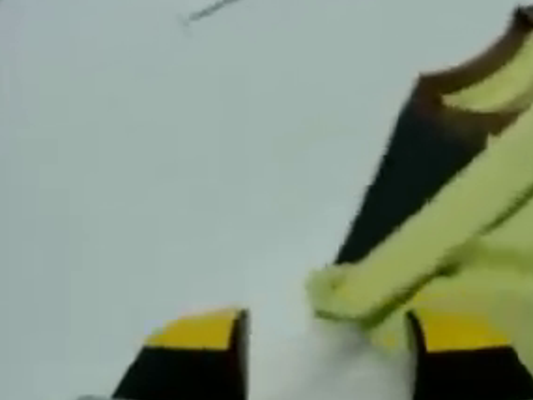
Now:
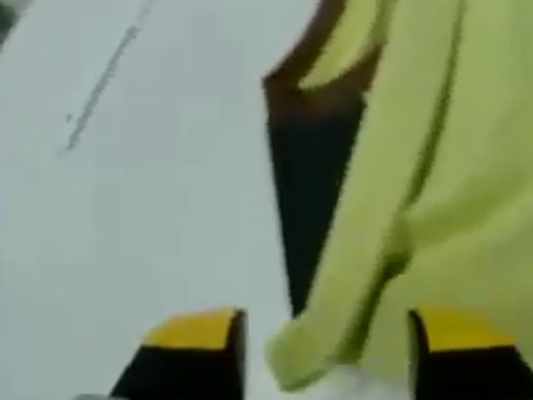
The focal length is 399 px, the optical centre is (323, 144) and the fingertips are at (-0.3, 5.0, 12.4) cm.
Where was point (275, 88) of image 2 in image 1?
[424, 88]
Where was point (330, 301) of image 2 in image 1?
[379, 270]
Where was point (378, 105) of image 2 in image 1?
[494, 154]
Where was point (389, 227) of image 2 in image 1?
[461, 241]
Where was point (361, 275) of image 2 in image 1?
[418, 265]
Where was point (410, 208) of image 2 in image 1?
[484, 235]
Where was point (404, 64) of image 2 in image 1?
[529, 136]
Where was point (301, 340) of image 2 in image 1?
[339, 286]
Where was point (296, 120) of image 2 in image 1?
[426, 124]
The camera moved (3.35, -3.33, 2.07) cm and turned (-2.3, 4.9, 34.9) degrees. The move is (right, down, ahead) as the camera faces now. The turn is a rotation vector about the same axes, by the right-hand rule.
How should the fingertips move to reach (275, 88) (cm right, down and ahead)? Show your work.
In image 1: (424, 88)
Lens distortion: small
With the camera's turn undone = (424, 88) rotated by (2.3, -4.9, -34.9) degrees = (337, 36)
Shift in x = 337 - 275 = 62 px
Pixels from centre = 337 - 323 = 14 px
Depth = (focal length · move right - pixels from centre · move ahead) / shift = (399 · 3.35 - 14 · 2.07) / 62 = (1336.65 - 28.98) / 62 = 1307.67 / 62 = 21.1 cm
Right of the camera = (x - centre x) · depth / focal length = (275 - 323) · 21.1 / 399 = -2.5 cm
Down from the camera = (y - centre y) · depth / focal length = (88 - 144) · 21.1 / 399 = -3.0 cm
From the fingertips = (right, down, depth) - fingertips = (-2.5, -3.0, 21.1) - (-0.3, 5.0, 12.4) = (-2.2, -8.0, 8.7) cm
Between the fingers? no
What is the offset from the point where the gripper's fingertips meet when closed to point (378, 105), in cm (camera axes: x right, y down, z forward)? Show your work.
In image 1: (494, 154)
Lens distortion: too large to triangulate
Depth by eye ≈ 18.0 cm
Right of the camera = (x - centre x) · depth / focal length = (378 - 323) · 18.0 / 399 = 2.5 cm
Down from the camera = (y - centre y) · depth / focal length = (105 - 144) · 18.0 / 399 = -1.8 cm
From the fingertips = (right, down, depth) - fingertips = (2.5, -1.8, 18.0) - (-0.3, 5.0, 12.4) = (2.8, -6.8, 5.6) cm
Between the fingers? no
